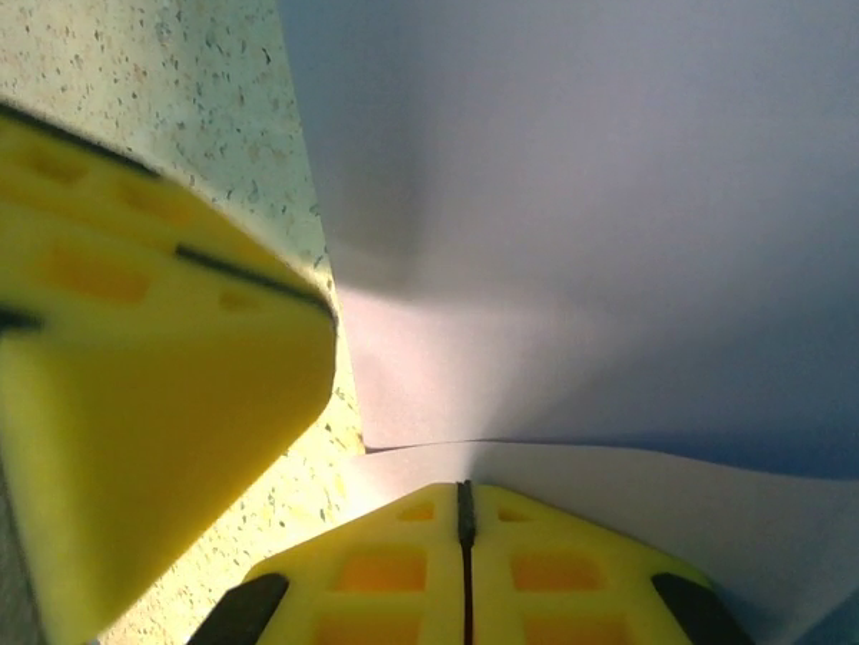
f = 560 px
Need the left-right offset of the paper at pixel [788, 545] wrt the fingertips. [cm] Number only. Positive means right.
+3.6

Compute the depth of the paper at pixel [788, 545] in camera coordinates. [cm] Number only.
6.3

